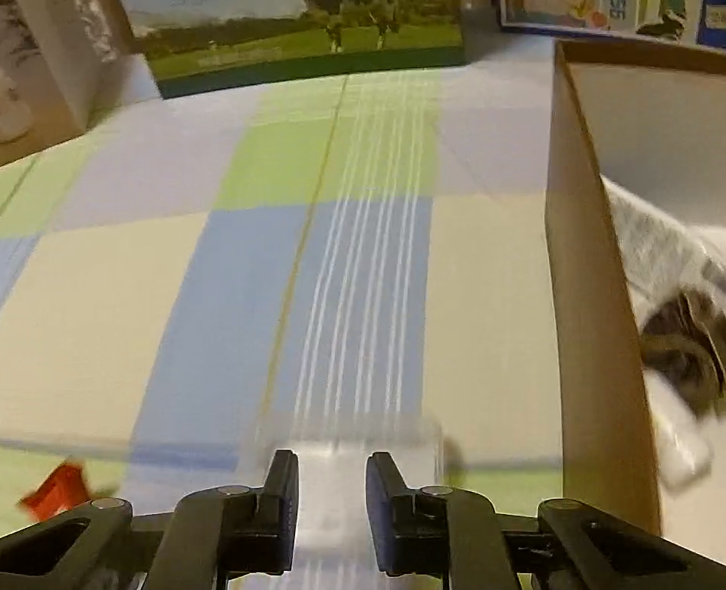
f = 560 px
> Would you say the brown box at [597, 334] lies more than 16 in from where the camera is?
Nope.
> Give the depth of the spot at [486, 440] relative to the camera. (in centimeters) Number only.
24.6
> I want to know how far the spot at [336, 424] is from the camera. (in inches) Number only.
10.3
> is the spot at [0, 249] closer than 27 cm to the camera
Nope.
